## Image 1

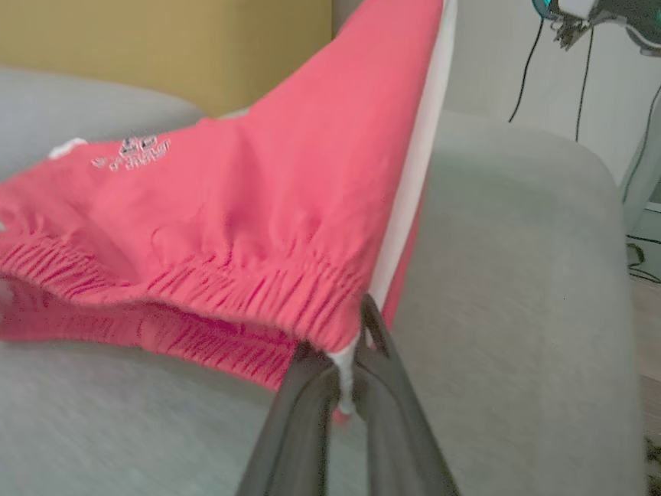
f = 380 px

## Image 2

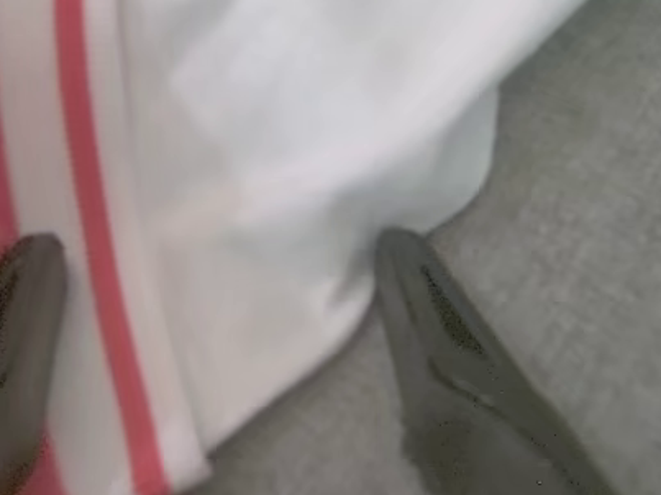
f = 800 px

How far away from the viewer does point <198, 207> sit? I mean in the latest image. Approx. 108 mm
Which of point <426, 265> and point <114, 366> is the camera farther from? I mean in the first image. Point <426, 265>
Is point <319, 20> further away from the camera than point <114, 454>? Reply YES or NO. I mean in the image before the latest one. YES
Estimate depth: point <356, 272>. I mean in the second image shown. Approx. 106 mm
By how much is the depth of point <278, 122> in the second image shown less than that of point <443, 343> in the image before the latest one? 78 mm
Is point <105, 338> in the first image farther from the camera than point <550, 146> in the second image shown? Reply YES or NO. YES
